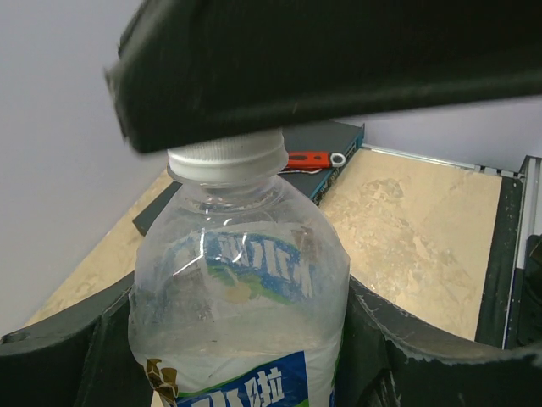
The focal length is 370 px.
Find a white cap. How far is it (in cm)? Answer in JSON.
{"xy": [235, 160], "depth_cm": 8.7}
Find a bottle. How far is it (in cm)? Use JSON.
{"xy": [239, 294], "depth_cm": 9.1}
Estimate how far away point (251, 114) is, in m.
0.06
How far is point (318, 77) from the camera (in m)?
0.06
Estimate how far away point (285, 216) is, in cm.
9.7
